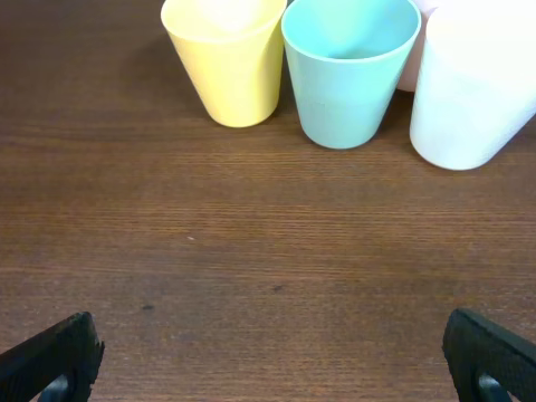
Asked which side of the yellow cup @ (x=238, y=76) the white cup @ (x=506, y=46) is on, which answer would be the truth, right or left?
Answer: right
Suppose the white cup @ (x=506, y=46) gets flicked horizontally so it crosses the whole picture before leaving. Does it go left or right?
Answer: left
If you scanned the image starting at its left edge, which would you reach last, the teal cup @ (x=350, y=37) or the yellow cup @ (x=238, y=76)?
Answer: the teal cup
